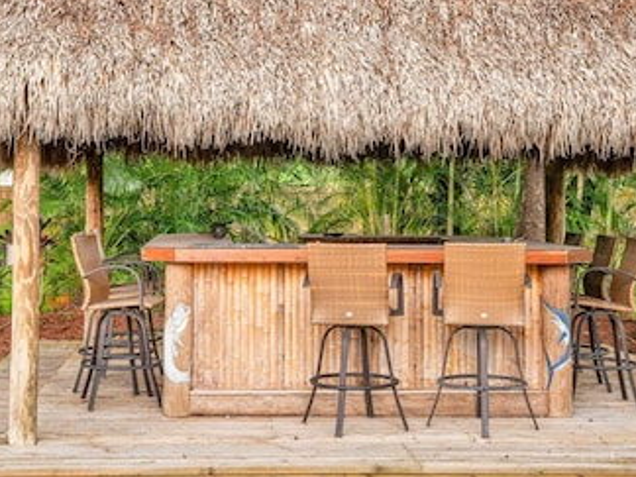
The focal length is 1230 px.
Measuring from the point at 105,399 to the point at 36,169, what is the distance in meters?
1.93

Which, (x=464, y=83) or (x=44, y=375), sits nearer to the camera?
(x=464, y=83)

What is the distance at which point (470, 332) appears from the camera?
741 centimetres

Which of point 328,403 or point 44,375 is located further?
point 44,375

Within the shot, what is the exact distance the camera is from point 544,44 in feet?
22.7

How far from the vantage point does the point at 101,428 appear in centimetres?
706

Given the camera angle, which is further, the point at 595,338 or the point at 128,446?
the point at 595,338

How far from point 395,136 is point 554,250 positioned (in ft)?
4.13

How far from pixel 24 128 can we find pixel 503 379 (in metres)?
3.06

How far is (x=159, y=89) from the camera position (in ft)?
21.6

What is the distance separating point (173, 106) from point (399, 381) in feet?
6.90

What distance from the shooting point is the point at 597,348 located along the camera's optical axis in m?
8.11

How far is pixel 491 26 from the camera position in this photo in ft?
23.0

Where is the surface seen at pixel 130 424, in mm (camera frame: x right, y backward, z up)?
(-1060, -7137, -1056)

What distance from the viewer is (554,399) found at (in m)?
7.33

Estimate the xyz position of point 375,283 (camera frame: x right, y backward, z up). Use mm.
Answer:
(322, -6845, -250)

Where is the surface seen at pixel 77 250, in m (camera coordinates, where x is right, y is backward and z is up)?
(-1.46, -7.60, -0.07)

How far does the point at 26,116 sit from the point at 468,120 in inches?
91.7

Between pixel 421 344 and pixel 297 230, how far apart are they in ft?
19.9

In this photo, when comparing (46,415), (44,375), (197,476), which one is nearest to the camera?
(197,476)

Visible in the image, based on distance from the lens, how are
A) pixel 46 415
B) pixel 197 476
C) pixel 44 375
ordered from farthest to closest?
pixel 44 375 > pixel 46 415 > pixel 197 476

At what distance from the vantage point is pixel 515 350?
7346 mm

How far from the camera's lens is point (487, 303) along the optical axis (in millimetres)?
6827
